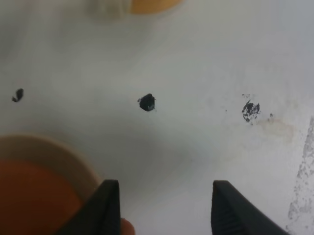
Tell me the distance between the camera and point 99,15. Give it in cm. Leave out the unit.

17.8

I need the actual distance from point 150,199 to point 142,75, not the on-screen one. Give it in cm. Leave out the unit.

7.6

distance camera point 222,16
Give it in cm. Leave out the unit.

16.8

What's the depth of point 237,153 in this frame? Give it in cm. Leave out the unit.

17.2

What is the depth value of point 150,199? Give it in cm. Leave out the unit.

18.3

How much is the distance from point 237,153 to point 123,204? Give it in cm. Leave out the unit.

7.6

